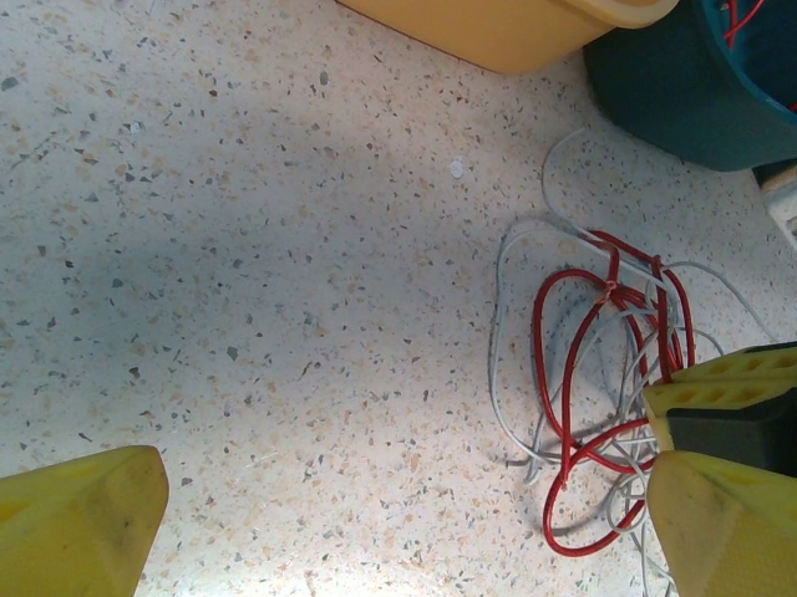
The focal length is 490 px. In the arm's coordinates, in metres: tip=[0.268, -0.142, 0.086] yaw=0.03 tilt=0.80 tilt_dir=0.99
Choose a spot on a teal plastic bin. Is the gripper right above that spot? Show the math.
Teal plastic bin: at (668, 80)
Spot straight below the gripper: (288, 432)
Error right in the image ≈ 0.152 m
Error up in the image ≈ 0.149 m
Image right, in the arm's axes = (cos(yaw), sin(yaw)) = (cos(0.03), sin(0.03)) = (1.000, 0.030)
Image up, in the arm's axes = (-sin(yaw), cos(yaw)) = (-0.030, 1.000)
Move = error right × image right + error up × image up = 0.152 × (1.000, 0.030) + 0.149 × (-0.030, 1.000) = (0.148, 0.154) m
New position = tip + move = (0.268, -0.142) + (0.148, 0.154) = (0.416, 0.012) m
Distance to move = √(0.148² + 0.154²) = 0.214 m
Lined up (within 0.02 m)? 0.214 ≥ 0.02, so no
